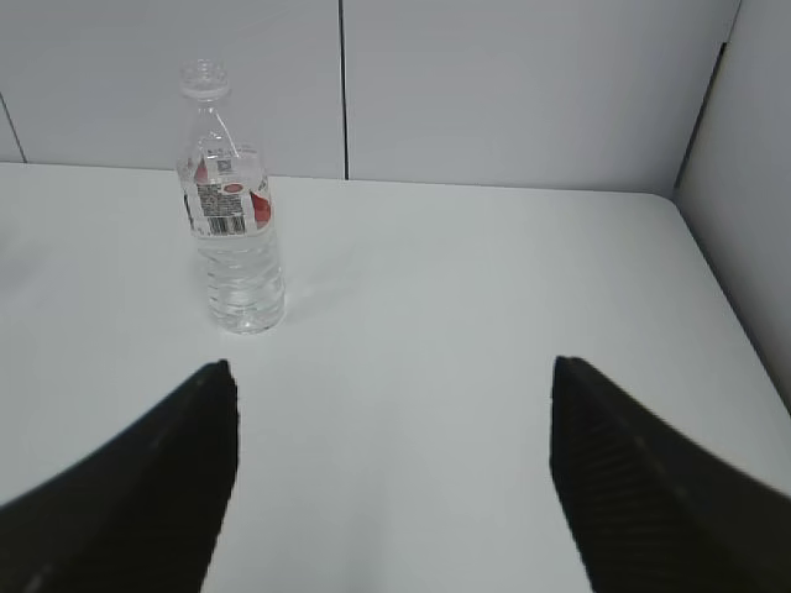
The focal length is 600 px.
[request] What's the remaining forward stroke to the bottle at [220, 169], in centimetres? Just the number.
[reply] 33.0
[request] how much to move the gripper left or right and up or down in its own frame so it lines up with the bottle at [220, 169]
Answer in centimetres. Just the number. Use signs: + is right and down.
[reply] [-11.7, 3.9]
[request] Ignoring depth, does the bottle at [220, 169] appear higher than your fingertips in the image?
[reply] yes
